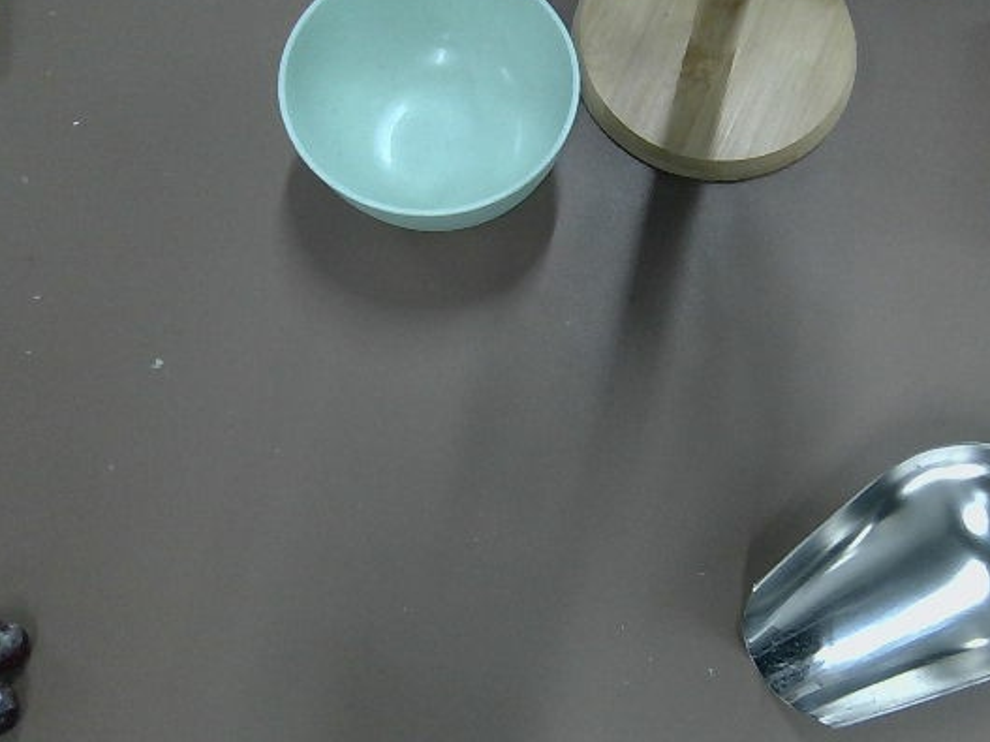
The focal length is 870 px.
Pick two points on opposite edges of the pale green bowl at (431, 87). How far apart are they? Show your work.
Real span ≈ 13.2 cm
Opposite edges: (280, 102), (577, 102)
Apparent span = 577 - 280 = 297 px
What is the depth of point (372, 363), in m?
0.417
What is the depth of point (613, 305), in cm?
42.8
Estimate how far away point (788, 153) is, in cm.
44.2
